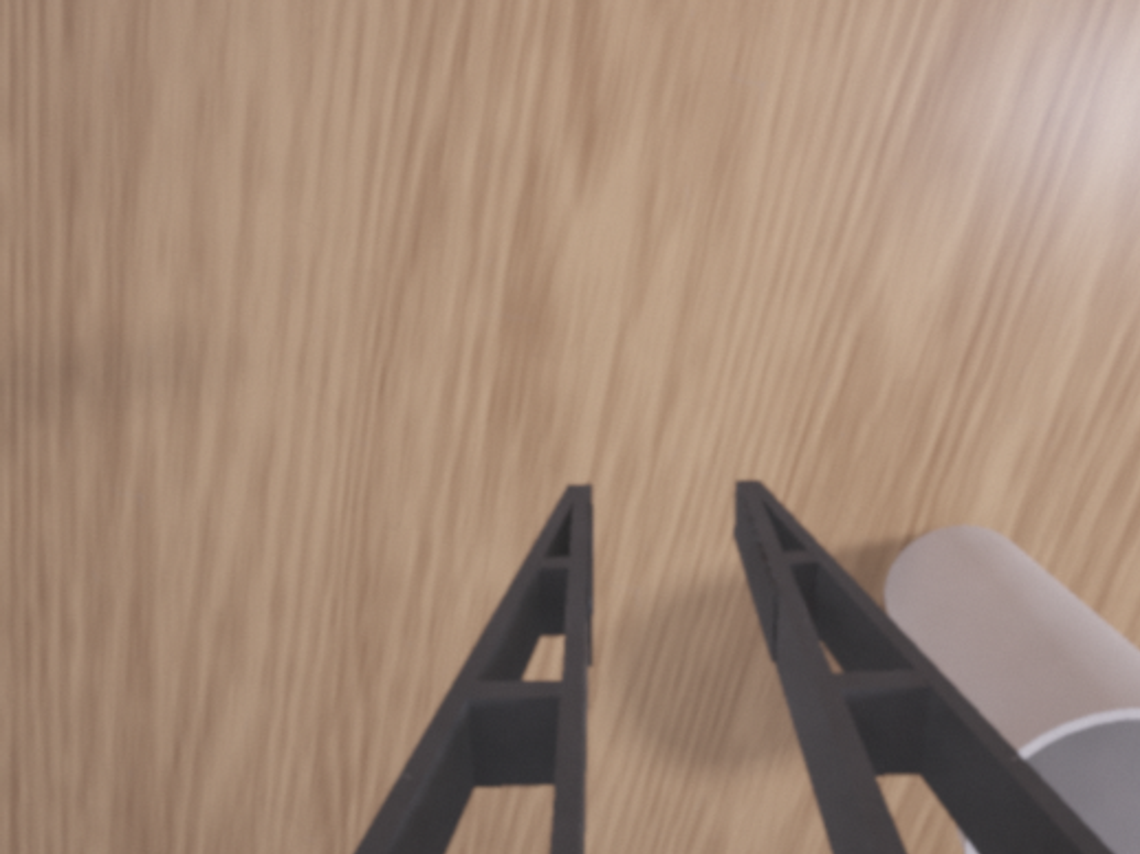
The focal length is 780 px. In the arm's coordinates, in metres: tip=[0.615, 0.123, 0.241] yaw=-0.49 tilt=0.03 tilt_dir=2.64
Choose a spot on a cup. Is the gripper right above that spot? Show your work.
Cup: at (1068, 685)
Where the gripper would land: (645, 300)
Error right in the picture ≈ 0.110 m
Error up in the picture ≈ -0.083 m
Picture right, in the arm's axes = (cos(yaw), sin(yaw)) = (cos(-0.49), sin(-0.49)) = (0.882, -0.471)
Picture up, in the arm's axes = (-sin(yaw), cos(yaw)) = (0.471, 0.882)
Move = error right · picture right + error up · picture up = 0.110 · (0.882, -0.471) + (-0.083) · (0.471, 0.882) = (0.058, -0.125) m
Target = tip + move = (0.615, 0.123) + (0.058, -0.125) = (0.673, -0.002) m
Distance to move = √(0.058² + (-0.125)²) = 0.138 m
Lined up (within 0.02 m)? 0.138 ≥ 0.02, so no
